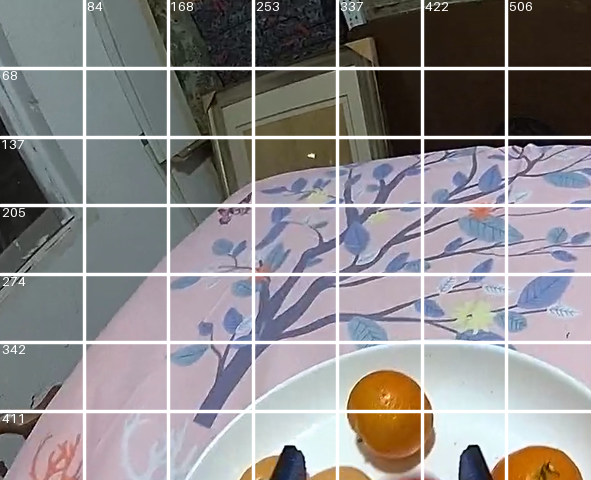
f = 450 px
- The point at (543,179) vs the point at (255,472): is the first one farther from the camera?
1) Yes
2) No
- 1) Yes
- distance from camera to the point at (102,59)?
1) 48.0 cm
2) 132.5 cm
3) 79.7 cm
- 2) 132.5 cm
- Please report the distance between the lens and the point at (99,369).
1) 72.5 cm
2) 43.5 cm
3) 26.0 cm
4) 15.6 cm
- 2) 43.5 cm
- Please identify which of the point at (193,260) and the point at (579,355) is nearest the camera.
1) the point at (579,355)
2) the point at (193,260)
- 1) the point at (579,355)
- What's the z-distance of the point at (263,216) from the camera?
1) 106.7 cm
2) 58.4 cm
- 2) 58.4 cm
